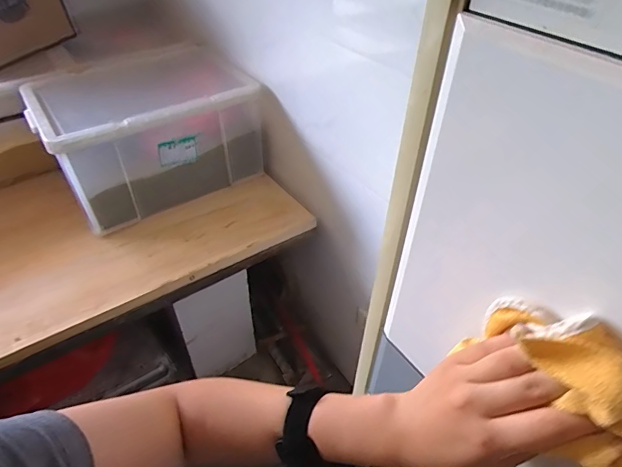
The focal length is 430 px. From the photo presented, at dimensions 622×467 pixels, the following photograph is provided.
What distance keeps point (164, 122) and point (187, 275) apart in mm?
412

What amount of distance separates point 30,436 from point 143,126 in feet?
3.20

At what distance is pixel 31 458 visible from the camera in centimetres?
24.6

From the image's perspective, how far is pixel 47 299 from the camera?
3.514ft

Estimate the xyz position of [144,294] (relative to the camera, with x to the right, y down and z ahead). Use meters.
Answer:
(-0.420, 0.152, 1.080)

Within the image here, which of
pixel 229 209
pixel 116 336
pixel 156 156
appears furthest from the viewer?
pixel 229 209

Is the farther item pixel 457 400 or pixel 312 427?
pixel 312 427

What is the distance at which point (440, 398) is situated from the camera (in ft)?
0.92

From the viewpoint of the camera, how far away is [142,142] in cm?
114.8

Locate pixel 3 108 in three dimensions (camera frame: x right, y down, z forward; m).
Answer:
(-0.891, -0.363, 1.255)

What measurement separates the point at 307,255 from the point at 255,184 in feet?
1.35

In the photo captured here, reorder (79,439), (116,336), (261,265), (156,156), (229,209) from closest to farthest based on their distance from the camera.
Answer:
(79,439), (116,336), (156,156), (229,209), (261,265)

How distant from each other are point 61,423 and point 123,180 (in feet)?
3.31

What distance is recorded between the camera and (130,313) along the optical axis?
1061 mm

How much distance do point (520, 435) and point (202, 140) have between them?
1.20 meters

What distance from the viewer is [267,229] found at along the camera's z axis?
126.7cm

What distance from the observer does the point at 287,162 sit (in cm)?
159.4

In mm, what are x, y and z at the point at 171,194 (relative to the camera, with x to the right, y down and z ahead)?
(-429, -120, 1321)

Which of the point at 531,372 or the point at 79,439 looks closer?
the point at 531,372

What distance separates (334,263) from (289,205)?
0.46 meters

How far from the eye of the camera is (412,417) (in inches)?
11.73

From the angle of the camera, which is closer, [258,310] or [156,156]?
[156,156]

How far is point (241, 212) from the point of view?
1321mm
